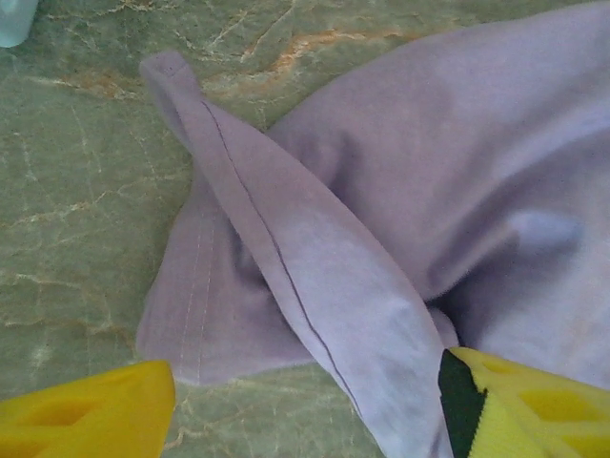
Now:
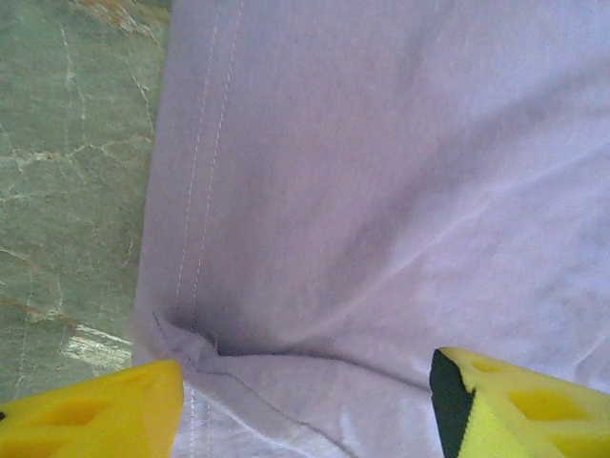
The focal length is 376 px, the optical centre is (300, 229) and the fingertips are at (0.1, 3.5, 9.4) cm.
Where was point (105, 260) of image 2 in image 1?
[136, 278]
